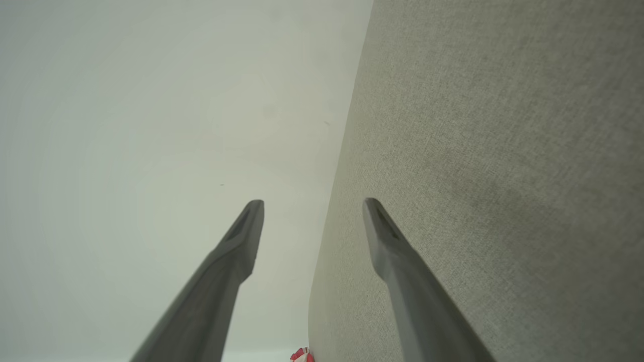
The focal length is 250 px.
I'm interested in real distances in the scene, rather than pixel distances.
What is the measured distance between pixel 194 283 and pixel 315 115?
55.3cm

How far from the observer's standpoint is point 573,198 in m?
0.10

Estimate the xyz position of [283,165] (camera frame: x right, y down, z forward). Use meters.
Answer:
(-0.104, -0.091, 0.641)

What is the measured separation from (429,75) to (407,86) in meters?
0.03

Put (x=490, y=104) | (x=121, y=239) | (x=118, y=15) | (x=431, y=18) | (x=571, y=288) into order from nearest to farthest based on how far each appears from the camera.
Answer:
(x=571, y=288), (x=490, y=104), (x=431, y=18), (x=118, y=15), (x=121, y=239)

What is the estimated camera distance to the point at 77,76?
477mm

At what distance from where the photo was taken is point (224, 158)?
61.3 cm

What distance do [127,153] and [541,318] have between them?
75.9cm

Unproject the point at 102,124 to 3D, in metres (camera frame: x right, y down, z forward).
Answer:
(-0.499, -0.170, 0.537)

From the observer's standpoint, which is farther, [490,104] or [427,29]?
[427,29]

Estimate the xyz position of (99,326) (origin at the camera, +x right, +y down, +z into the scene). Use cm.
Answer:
(-77.3, 43.8, 80.8)

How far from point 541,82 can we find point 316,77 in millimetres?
483

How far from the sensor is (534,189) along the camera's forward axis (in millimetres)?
112

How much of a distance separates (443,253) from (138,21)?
0.63 metres

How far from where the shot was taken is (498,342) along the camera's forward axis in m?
0.13

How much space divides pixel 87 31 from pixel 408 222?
0.66 metres

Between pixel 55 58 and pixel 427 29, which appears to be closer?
pixel 427 29

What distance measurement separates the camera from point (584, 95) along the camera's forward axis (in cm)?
9.2

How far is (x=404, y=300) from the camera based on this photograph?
0.07m

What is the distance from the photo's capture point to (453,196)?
0.515 feet

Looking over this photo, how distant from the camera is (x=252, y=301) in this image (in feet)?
3.17

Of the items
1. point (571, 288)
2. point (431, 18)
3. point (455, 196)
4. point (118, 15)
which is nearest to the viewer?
point (571, 288)

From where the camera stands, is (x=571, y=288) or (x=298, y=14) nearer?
(x=571, y=288)
